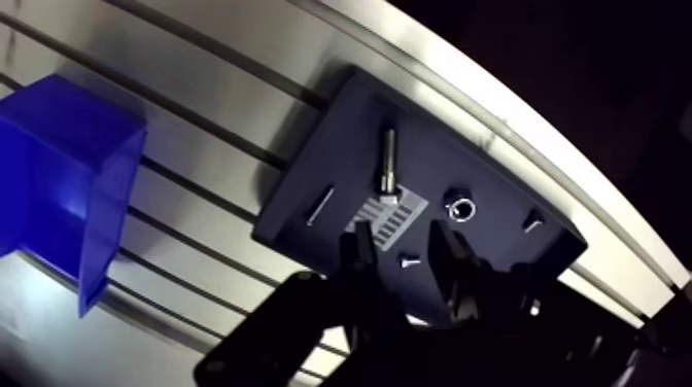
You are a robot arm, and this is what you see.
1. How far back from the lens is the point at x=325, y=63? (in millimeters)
224 mm.
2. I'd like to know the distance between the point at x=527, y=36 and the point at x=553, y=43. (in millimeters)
72 mm.
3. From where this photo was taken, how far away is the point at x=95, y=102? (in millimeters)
230 mm.
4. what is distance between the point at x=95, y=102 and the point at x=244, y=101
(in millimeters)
108 mm.
